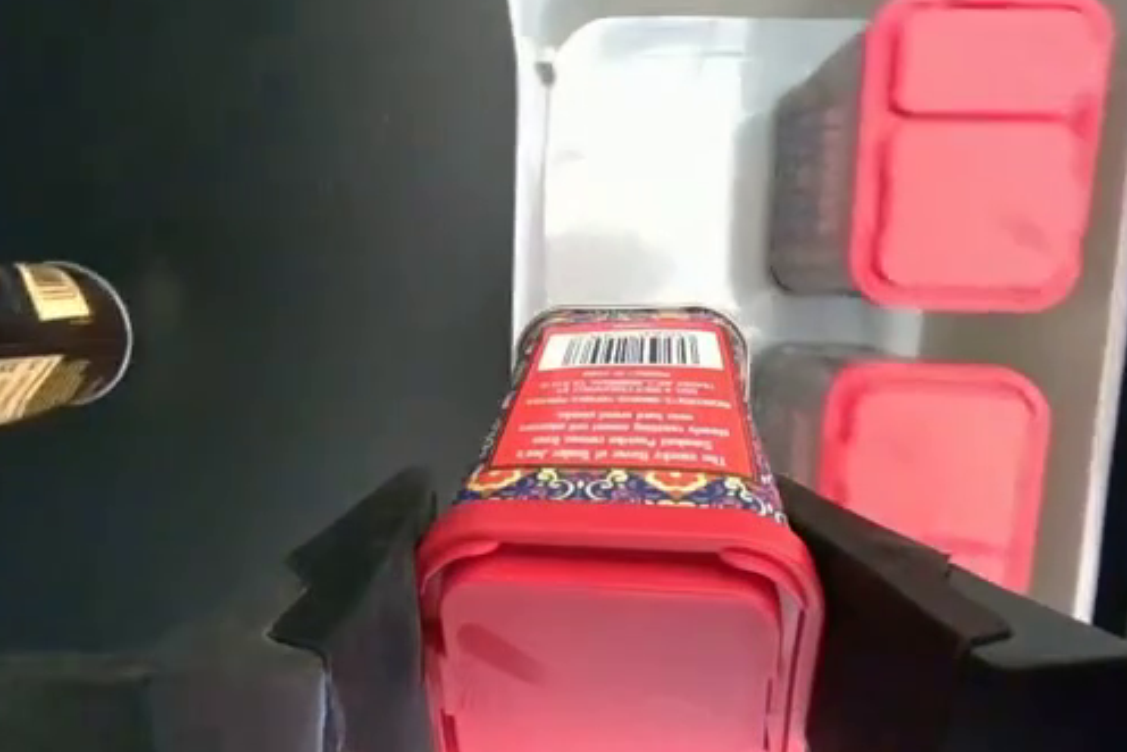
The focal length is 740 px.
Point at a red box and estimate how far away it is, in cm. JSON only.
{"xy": [941, 121], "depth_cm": 16.2}
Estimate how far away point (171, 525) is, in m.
0.268
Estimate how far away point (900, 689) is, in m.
0.070
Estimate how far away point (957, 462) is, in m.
0.168
